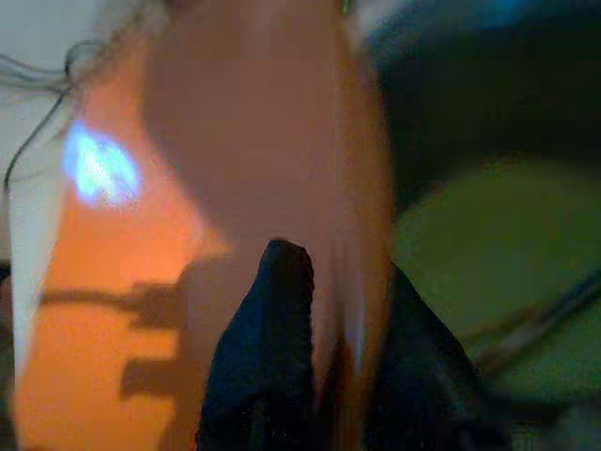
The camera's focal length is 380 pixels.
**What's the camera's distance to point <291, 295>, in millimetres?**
around 69 mm

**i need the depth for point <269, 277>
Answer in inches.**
around 2.8 in

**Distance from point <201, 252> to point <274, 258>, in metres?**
around 0.111 m

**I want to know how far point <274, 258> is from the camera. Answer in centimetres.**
around 8.0 cm

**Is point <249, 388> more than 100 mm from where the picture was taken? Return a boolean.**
false

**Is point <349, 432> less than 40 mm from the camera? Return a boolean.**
false

